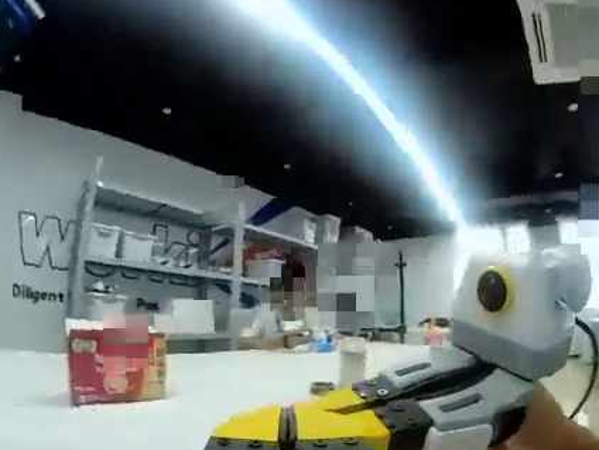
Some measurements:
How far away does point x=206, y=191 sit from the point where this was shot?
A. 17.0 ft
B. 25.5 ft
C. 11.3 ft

C. 11.3 ft

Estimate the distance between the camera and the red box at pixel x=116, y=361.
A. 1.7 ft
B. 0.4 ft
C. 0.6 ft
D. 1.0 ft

A. 1.7 ft

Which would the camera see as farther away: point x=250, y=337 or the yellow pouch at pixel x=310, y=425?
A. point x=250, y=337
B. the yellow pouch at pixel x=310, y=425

A. point x=250, y=337

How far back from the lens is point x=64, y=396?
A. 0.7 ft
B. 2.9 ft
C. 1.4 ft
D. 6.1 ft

C. 1.4 ft

